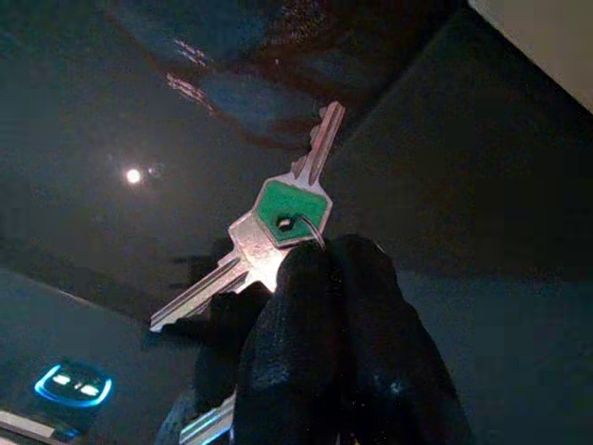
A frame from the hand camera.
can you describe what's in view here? black gripper fingers are holding a ring with a couple of metal keys, one of them with a green patch on its head. behind them is a dark, shiny surface with a bright spot of light reflected in it. there's also a glowing blue-white ring shape at the lower left.
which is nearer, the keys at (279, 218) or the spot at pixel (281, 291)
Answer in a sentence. The keys at (279, 218) and the spot at pixel (281, 291) differ in depth, and the closer of them is the spot at pixel (281, 291).
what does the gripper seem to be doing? holding up or moving some keys
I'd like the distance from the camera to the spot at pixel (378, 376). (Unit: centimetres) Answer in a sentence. Looking through the camera, the spot at pixel (378, 376) is about 5.6 centimetres away.
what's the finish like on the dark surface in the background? glossy and reflective
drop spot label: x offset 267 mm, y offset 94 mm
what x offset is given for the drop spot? 267 mm
